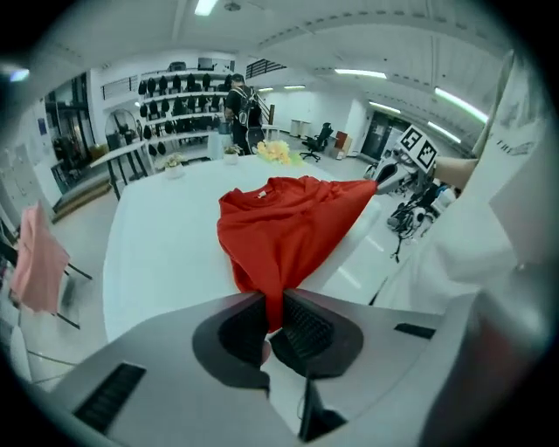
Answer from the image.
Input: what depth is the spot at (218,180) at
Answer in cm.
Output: 40.2 cm
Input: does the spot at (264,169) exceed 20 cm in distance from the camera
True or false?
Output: true
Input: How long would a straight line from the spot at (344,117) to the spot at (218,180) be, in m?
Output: 5.715 m
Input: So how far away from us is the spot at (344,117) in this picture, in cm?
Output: 373.9 cm
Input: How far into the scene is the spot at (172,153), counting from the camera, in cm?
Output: 241.1 cm
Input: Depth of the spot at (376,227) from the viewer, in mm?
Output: 1773 mm
